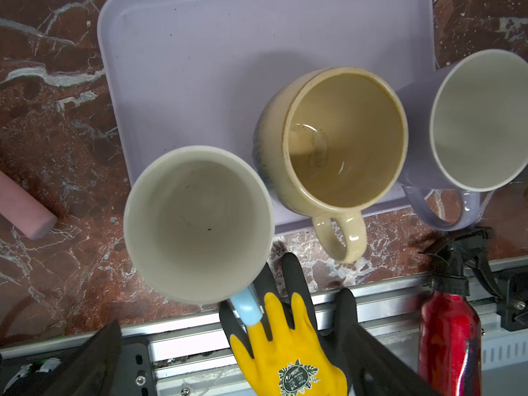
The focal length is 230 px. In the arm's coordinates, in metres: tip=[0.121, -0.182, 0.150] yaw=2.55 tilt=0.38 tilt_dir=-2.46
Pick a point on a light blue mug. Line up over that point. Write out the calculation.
Light blue mug: pixel (199, 222)
Where the gripper would land: (221, 293)
Gap right in the picture ≈ -0.013 m
Gap up in the picture ≈ 0.020 m
Picture right, in the arm's axes = (cos(yaw), sin(yaw)) = (cos(2.55), sin(2.55)) = (-0.830, 0.558)
Picture up, in the arm's axes = (-sin(yaw), cos(yaw)) = (-0.558, -0.830)
Move = gap right · picture right + gap up · picture up = -0.013 · (-0.830, 0.558) + 0.020 · (-0.558, -0.830) = (0.000, -0.024) m
New position = tip + move = (0.121, -0.182) + (0.000, -0.024) = (0.121, -0.206) m
Distance to move = √(0.000² + (-0.024)²) = 0.024 m
Lined up before the move (within 0.02 m)? 0.024 ≥ 0.02, so no
